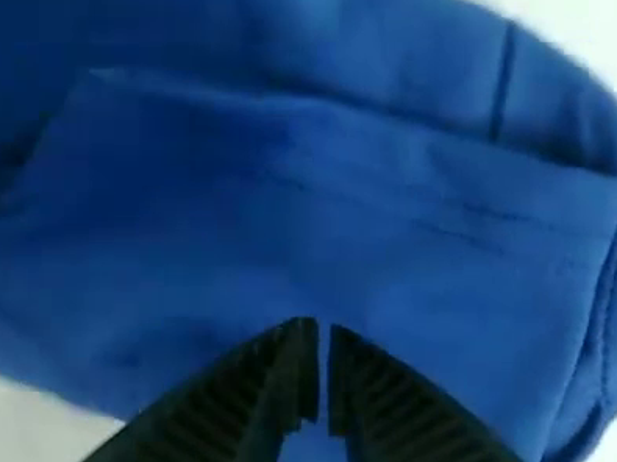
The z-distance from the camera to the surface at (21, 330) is 145 millimetres.
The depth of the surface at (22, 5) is 139 millimetres.
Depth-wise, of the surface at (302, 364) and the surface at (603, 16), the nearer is the surface at (302, 364).
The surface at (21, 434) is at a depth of 158 millimetres.
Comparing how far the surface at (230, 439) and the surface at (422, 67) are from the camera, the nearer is the surface at (230, 439).
